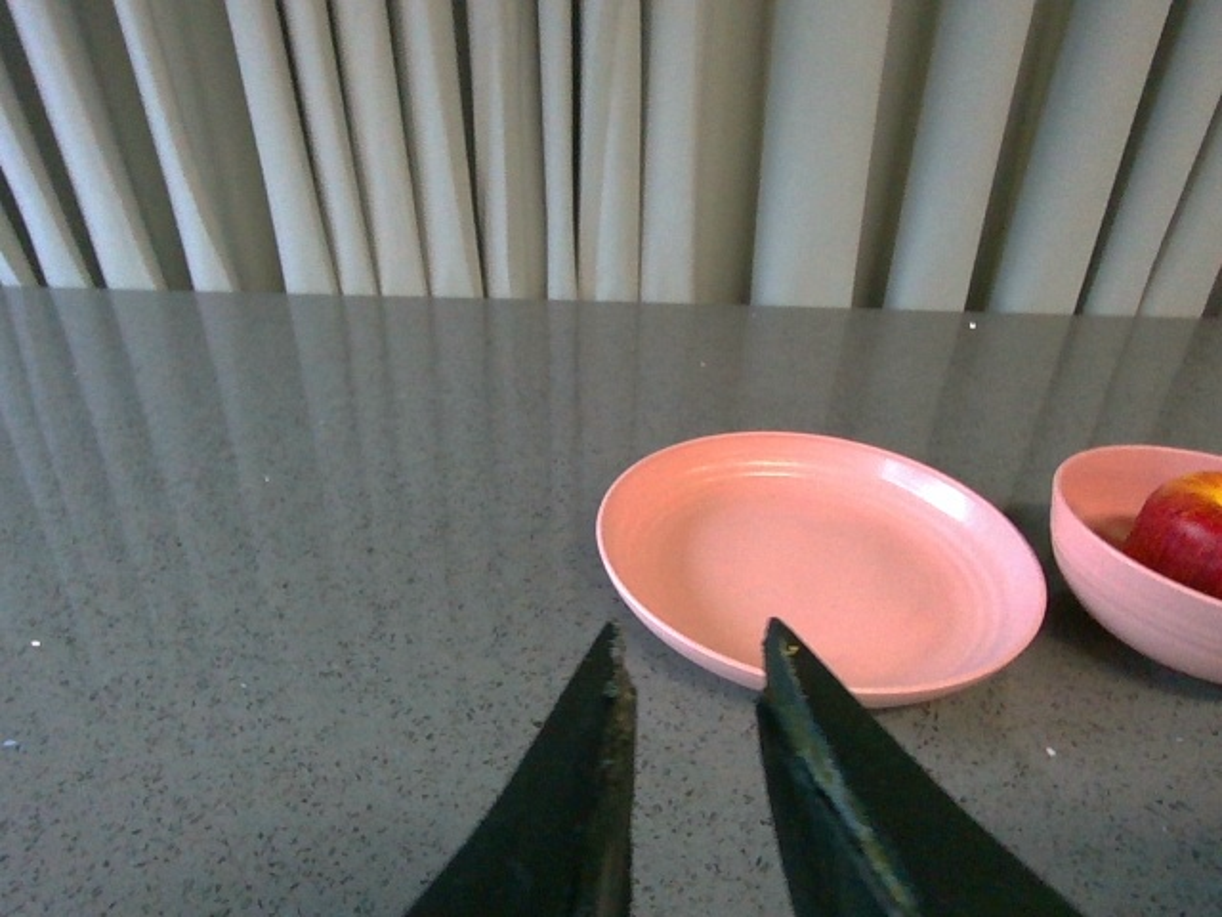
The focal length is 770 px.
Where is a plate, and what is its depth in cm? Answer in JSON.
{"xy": [823, 558], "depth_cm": 36.5}
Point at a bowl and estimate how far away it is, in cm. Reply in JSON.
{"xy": [1129, 583], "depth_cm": 28.1}
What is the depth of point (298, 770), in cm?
26.1
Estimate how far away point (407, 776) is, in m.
0.259
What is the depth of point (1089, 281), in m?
0.722
